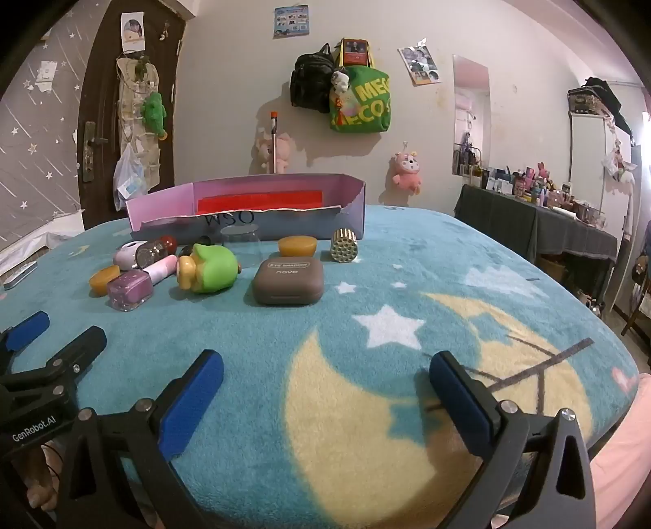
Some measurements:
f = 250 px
Could you estimate how far the surface at (x=185, y=151) is from the camera? I need it in inches. Round it.
47

Work out how far the yellow moon at (x=366, y=407) is from the camera's viewpoint. I need it in inches. Round it.
4

The surface at (x=230, y=171) is how far from the camera? I need it in inches. Round it.
51

How far back from the lens is the surface at (x=273, y=147)? I need it in inches. Round it.
45

